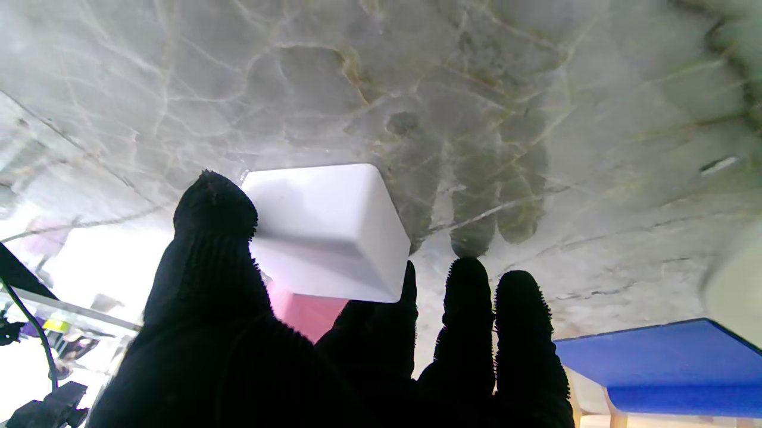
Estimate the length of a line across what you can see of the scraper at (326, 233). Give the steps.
True span ≈ 5.0 cm
Opposite edges: (321, 166), (331, 297)
Span in the image = √((331 − 321)² + (297 − 166)²) = 131 px
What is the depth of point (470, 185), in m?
0.111
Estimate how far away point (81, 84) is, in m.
0.113
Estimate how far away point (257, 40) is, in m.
0.083
